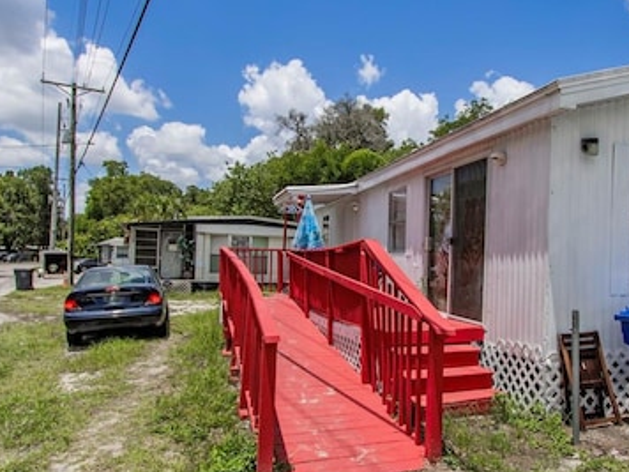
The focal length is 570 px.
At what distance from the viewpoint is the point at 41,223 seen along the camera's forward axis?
84473 millimetres

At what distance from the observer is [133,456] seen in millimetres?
4376

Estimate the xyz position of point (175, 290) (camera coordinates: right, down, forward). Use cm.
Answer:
(-495, 202, 2173)

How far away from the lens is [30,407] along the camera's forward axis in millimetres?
5842

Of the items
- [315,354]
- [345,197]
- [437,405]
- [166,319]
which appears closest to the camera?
[437,405]

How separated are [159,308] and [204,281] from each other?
12686 mm

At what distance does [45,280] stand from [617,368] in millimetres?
33847

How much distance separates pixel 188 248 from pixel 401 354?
19.8m

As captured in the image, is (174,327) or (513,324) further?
(174,327)

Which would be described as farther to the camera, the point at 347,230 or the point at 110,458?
the point at 347,230

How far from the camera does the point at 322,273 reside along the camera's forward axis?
6.64 meters

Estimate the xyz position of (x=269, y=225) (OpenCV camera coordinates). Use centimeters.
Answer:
(-169, -41, 2311)

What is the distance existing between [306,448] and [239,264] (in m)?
2.92

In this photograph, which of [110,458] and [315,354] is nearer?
[110,458]

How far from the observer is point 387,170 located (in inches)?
358

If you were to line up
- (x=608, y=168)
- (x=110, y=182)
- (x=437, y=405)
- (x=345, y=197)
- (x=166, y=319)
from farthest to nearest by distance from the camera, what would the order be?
(x=110, y=182) → (x=345, y=197) → (x=166, y=319) → (x=608, y=168) → (x=437, y=405)

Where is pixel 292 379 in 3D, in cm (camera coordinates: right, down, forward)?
(-19, 140, 562)

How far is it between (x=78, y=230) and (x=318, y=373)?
76356mm

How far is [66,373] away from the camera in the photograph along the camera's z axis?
24.9ft

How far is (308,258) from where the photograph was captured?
889 centimetres

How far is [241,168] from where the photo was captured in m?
40.1

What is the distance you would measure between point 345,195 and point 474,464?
343 inches

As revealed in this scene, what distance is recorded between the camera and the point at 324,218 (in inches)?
604
